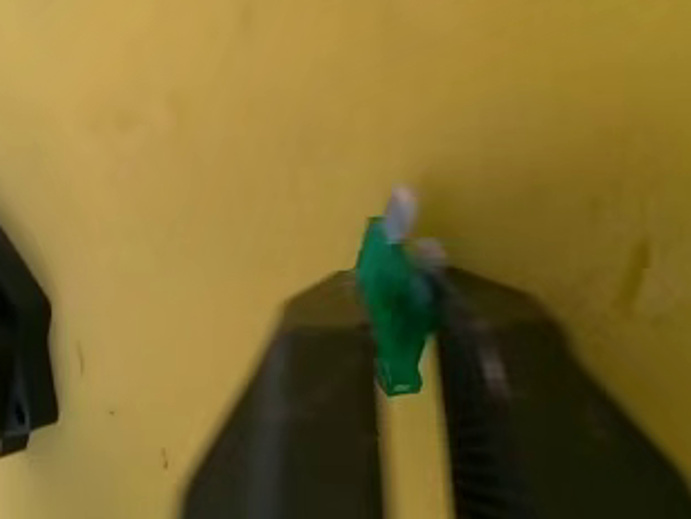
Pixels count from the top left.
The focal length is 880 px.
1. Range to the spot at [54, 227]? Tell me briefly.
17.4 centimetres or so.
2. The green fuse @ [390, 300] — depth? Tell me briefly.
Roughly 10.1 centimetres.
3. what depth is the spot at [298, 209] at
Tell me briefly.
It's roughly 11.8 centimetres from the lens.
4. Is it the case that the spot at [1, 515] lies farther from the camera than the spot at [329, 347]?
yes
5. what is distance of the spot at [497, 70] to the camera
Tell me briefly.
Close to 9.1 centimetres.
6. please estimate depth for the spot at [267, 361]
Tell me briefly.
It's about 7.9 centimetres away.
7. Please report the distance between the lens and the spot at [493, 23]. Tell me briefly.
9.0 centimetres from the camera.
